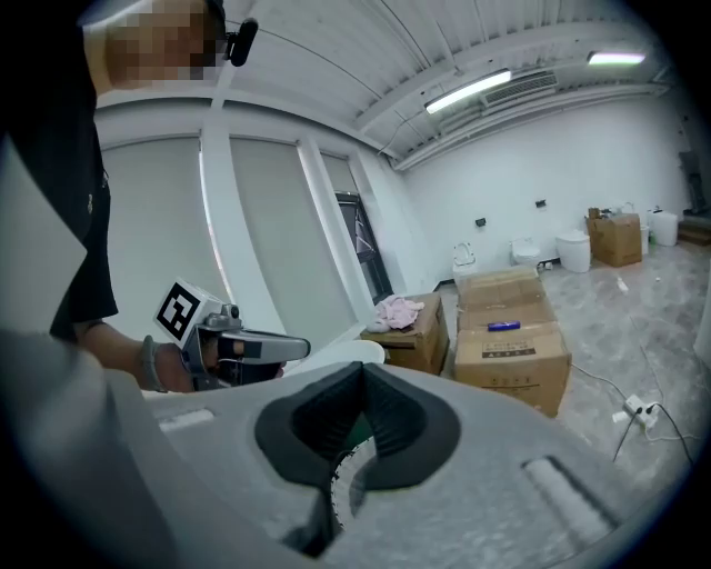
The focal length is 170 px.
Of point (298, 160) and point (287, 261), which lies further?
point (298, 160)

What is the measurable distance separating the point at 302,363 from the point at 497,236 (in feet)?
11.603

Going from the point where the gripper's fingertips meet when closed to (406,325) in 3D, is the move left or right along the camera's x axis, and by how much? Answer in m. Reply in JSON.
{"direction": "right", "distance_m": 0.332}

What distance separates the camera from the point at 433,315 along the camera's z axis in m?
1.208

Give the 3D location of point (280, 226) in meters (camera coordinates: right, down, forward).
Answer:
(-0.702, -0.482, 1.377)

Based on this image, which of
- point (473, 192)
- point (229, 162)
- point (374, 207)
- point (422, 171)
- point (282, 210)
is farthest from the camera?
point (422, 171)

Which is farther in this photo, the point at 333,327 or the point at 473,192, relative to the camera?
the point at 473,192

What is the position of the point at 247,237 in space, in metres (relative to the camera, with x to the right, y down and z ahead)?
(-0.771, -0.296, 1.013)

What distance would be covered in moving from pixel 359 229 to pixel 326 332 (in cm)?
155.3

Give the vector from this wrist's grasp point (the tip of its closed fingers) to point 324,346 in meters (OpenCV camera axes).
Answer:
(-0.318, 0.564, 1.396)

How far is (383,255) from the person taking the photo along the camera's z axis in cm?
242.5

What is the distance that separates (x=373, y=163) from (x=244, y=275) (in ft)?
8.392

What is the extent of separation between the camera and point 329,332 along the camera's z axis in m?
1.566

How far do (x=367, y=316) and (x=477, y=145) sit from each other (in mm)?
3548

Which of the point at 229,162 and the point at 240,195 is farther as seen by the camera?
the point at 240,195

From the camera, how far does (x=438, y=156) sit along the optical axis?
2.679 metres

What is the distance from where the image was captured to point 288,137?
4.803ft

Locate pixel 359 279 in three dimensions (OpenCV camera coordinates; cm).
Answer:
(-0.3, -1.0, 170.8)

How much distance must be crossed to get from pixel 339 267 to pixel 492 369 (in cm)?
153.6

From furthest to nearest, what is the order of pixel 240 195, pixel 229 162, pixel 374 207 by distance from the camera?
1. pixel 374 207
2. pixel 240 195
3. pixel 229 162

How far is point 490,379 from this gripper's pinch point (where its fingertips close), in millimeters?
935

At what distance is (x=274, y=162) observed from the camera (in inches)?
54.67

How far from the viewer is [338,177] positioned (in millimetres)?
2081

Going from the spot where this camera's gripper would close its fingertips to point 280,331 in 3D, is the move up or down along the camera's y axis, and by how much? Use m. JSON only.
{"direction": "down", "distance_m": 0.303}

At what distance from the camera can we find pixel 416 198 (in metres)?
3.243

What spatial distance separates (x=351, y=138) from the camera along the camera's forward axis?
6.963 ft

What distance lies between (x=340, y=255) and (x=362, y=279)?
0.344m
